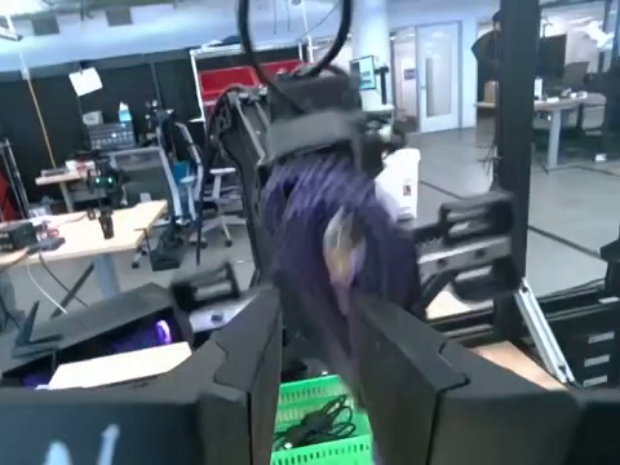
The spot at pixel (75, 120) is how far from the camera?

375.6 cm

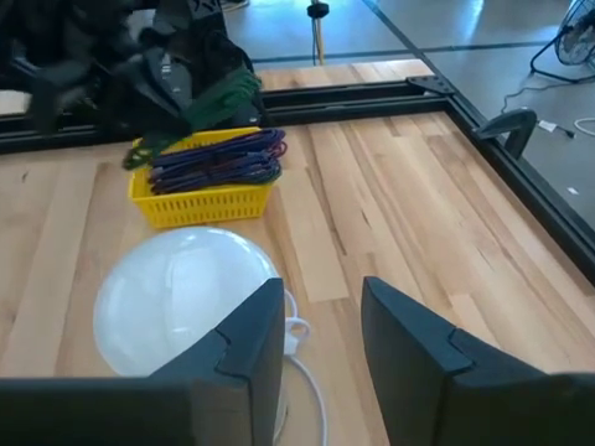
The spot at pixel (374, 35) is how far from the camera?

306.0 cm

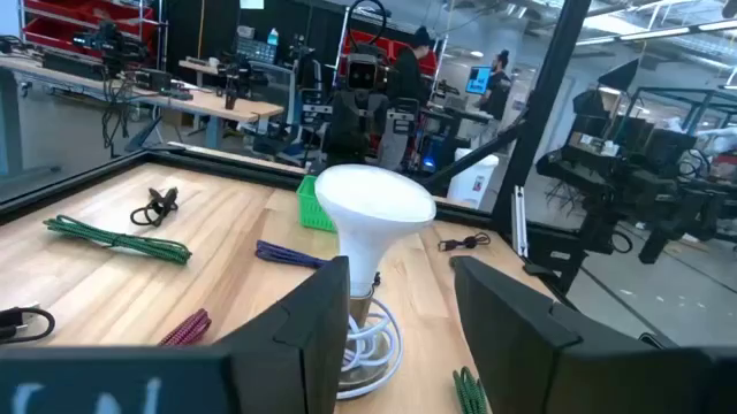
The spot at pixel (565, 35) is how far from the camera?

67.7 cm

